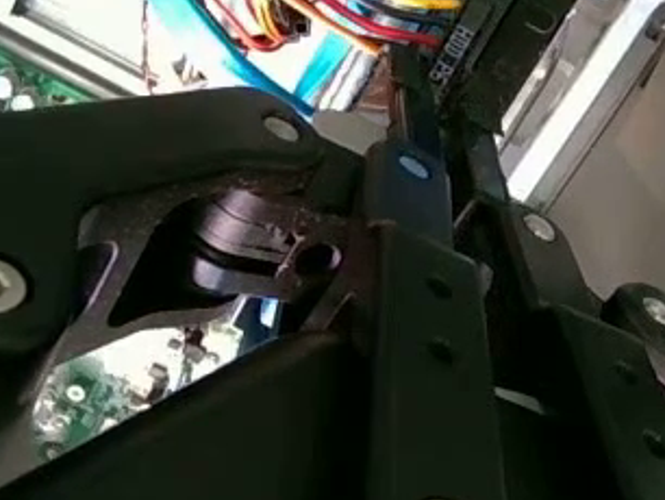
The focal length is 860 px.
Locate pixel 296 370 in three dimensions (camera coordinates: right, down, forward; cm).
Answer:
(-0.3, 1.2, 8.5)

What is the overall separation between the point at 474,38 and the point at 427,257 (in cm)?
8.3

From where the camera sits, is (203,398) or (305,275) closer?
(203,398)

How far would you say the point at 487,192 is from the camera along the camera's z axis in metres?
0.137

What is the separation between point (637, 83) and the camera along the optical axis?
31.4 centimetres

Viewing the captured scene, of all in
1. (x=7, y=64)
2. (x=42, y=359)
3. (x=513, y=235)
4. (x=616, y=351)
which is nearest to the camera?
(x=42, y=359)

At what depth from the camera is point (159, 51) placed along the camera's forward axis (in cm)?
32.5

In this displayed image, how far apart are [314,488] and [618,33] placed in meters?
0.121

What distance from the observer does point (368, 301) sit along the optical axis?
90 millimetres

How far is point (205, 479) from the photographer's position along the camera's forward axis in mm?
71

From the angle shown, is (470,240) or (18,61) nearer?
(470,240)

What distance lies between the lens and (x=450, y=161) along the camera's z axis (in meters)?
0.147

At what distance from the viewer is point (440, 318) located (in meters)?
0.088

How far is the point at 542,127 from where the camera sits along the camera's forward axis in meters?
0.172

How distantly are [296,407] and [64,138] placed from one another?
0.122 feet

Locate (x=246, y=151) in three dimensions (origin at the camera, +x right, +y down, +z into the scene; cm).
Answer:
(-1.0, -1.2, 10.5)

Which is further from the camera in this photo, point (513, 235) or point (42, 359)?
point (513, 235)

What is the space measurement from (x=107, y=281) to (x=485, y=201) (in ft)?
0.204

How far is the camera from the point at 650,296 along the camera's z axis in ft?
0.401

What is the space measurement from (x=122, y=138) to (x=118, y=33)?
24.7cm

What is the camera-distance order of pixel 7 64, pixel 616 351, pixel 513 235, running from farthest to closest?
pixel 7 64, pixel 513 235, pixel 616 351

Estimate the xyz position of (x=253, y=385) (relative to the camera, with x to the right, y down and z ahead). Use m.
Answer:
(-0.007, 0.012, 0.081)
